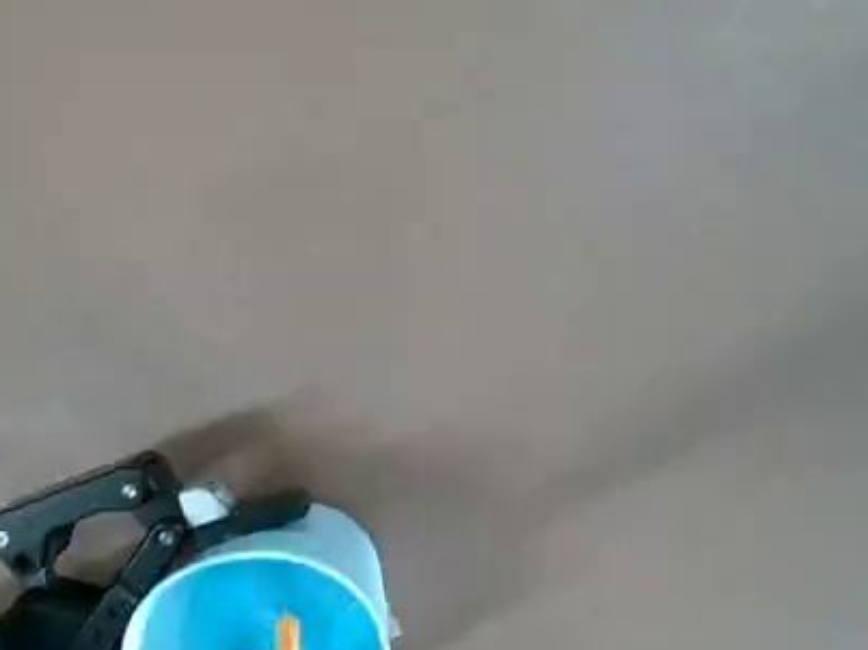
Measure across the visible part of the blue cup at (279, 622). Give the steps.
Real size: about 7.9 cm
Edge pixels: (129, 626), (390, 620)
Size in the image = sqrt((390 - 129)^2 + (626 - 620)^2) = 261 px
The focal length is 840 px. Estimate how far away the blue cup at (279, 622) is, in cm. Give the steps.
Depth = focal length * real size / size in the image = 840 * 7.9 / 261 = 25.4 cm
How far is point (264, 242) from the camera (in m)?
0.314
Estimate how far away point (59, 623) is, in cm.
27.9
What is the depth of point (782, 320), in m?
0.284
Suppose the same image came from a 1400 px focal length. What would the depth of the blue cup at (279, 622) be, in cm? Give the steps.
Depth = focal length * real size / size in the image = 1400 * 7.9 / 261 = 42.4 cm
